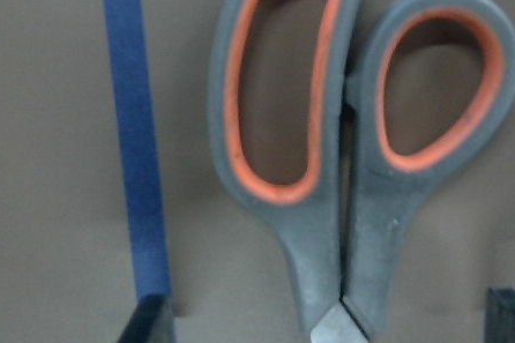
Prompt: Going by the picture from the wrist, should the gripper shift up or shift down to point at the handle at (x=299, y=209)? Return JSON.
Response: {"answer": "up"}

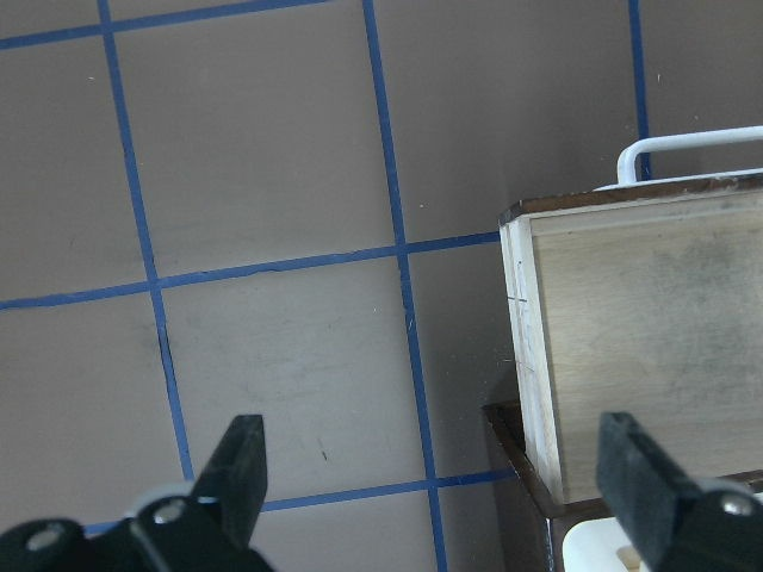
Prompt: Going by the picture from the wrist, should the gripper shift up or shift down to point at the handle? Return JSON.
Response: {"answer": "up"}

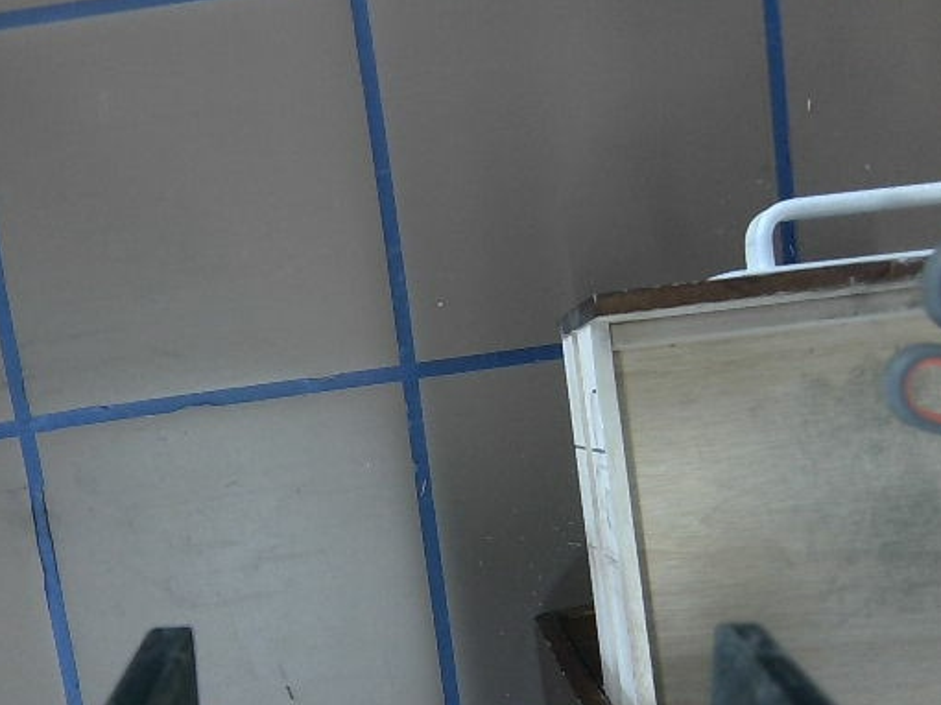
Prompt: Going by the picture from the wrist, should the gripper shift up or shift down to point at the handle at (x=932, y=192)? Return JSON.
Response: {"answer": "up"}

